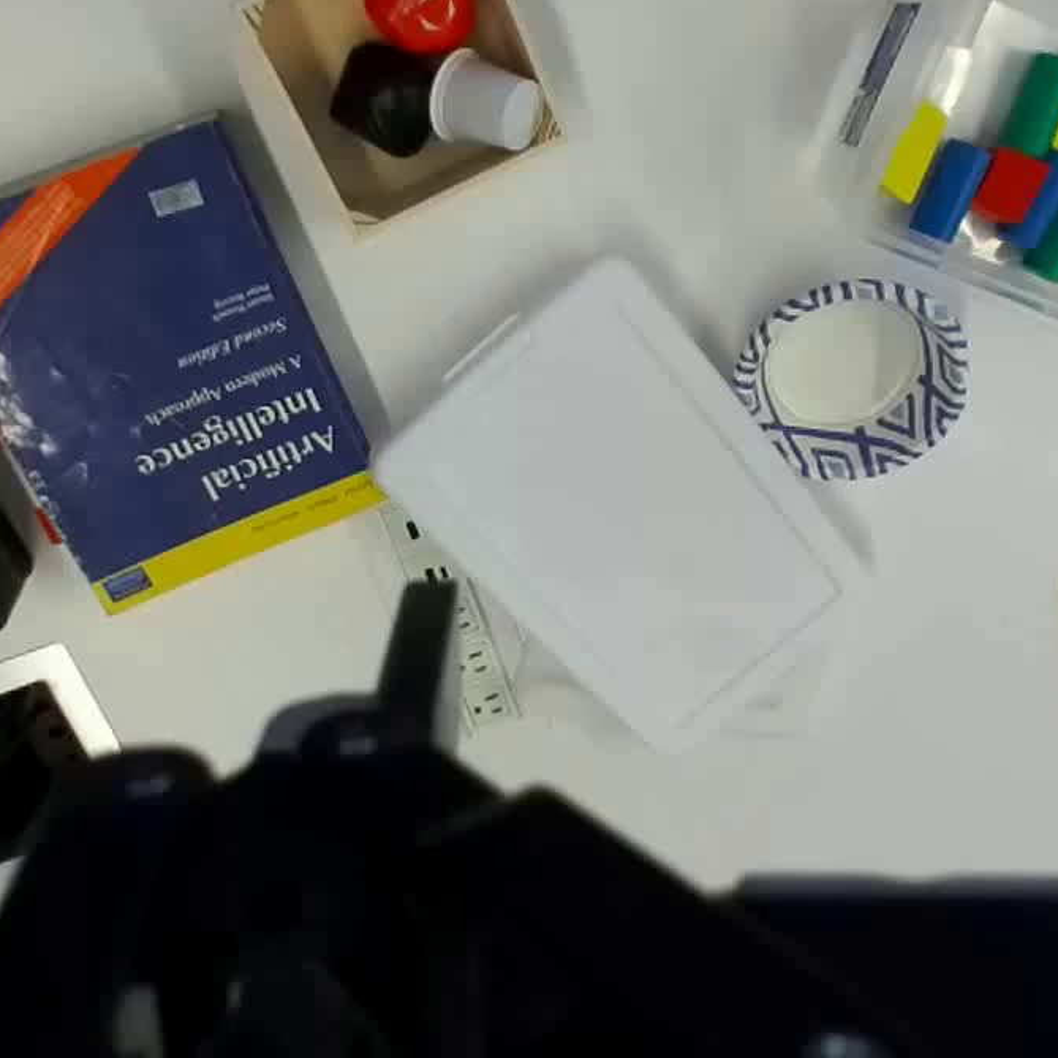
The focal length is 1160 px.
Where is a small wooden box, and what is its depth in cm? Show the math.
Pixel: (307, 24)
Edges: (300, 118), (516, 17)
Span in pixels = sqrt((516 - 300)^2 + (118 - 17)^2) = 238 px
Physical span ≈ 13.2 cm
Depth = focal length * physical span / span in pixels = 1160 * 13.2 / 238 = 64.3 cm
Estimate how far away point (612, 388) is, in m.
0.745
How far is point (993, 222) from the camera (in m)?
0.786
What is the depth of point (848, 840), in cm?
100.8
